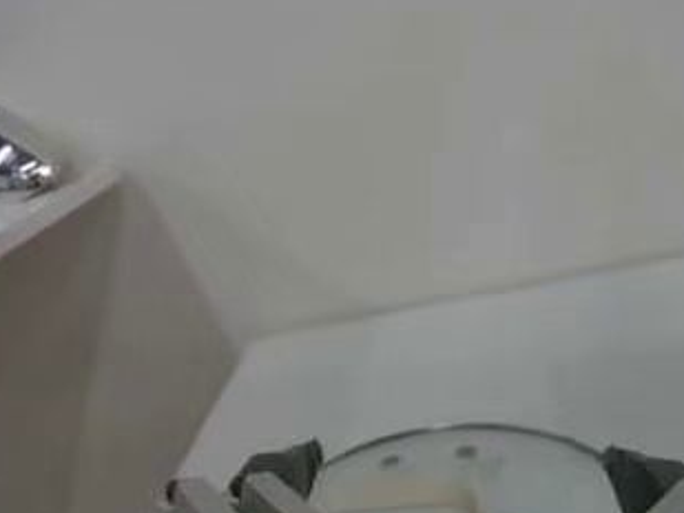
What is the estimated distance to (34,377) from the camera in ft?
2.804

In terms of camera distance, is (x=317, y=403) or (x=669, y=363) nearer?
(x=669, y=363)

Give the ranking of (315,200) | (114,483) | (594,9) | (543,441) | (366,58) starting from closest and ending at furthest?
(543,441) < (594,9) < (366,58) < (315,200) < (114,483)

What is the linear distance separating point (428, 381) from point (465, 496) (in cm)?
21.5

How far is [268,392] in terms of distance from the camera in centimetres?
65.0

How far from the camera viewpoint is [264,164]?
708 millimetres

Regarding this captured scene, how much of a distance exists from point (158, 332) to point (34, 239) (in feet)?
0.503

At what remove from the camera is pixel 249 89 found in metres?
0.683

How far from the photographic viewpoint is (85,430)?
0.872m

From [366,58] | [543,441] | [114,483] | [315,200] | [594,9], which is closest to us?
[543,441]

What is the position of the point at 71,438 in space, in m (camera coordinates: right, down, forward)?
(-0.308, 0.212, 0.879)

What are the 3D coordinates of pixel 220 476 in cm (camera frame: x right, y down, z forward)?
(-9.0, 16.6, 55.8)

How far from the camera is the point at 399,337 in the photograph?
67.4 centimetres

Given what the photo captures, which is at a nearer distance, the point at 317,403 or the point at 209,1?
the point at 317,403

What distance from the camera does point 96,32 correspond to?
2.268ft

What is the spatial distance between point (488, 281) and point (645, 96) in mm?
225

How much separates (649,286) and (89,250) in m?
0.552

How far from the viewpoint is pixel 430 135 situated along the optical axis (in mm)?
665

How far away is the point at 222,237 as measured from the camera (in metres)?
0.746

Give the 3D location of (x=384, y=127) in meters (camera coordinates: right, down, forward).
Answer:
(0.040, -0.118, 0.671)

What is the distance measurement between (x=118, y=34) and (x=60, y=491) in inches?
21.67

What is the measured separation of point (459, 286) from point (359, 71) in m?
0.225

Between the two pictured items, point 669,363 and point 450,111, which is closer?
point 669,363
